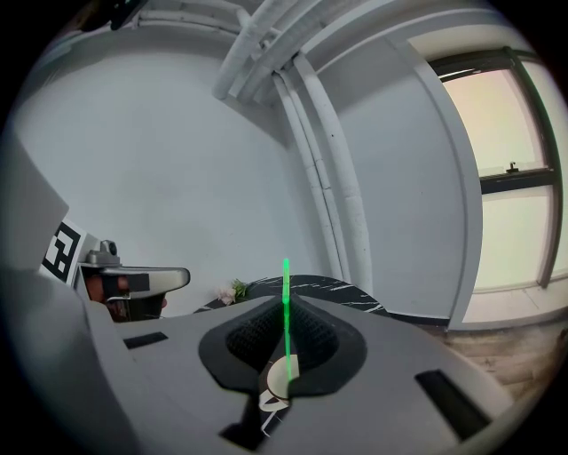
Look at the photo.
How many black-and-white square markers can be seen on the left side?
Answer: There is one black-and-white square marker on the left.
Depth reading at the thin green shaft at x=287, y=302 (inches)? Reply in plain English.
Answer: The thin green shaft at x=287, y=302 has a depth from the camera of 4 in.
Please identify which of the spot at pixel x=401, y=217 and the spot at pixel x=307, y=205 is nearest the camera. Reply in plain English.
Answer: Of the spot at pixel x=307, y=205 and the spot at pixel x=401, y=217, the one nearer the lens is the spot at pixel x=401, y=217.
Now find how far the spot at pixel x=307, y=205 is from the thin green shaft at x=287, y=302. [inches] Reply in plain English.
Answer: The spot at pixel x=307, y=205 lies at a distance from the thin green shaft at x=287, y=302 of about 42 in.
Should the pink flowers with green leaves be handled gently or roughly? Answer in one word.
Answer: Gently
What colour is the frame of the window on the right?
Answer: The window frame is black.
